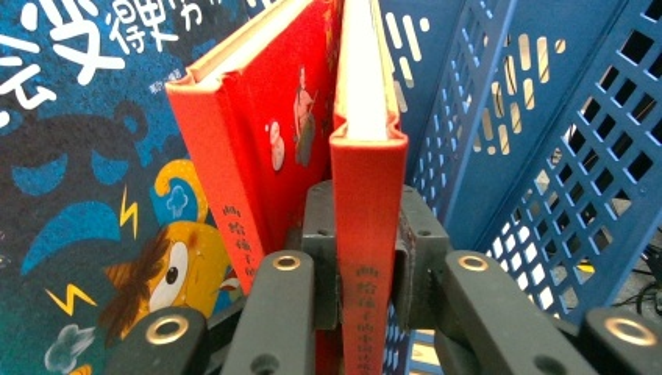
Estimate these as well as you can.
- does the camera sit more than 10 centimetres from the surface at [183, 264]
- yep
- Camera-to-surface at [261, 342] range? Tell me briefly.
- Somewhere near 5.0 centimetres.
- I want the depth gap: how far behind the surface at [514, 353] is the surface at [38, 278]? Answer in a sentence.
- Depth difference is 6.1 centimetres.
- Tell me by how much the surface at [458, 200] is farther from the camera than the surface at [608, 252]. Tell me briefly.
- 12.9 centimetres, approximately.
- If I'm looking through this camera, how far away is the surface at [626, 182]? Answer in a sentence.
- It's roughly 15.9 centimetres from the lens.
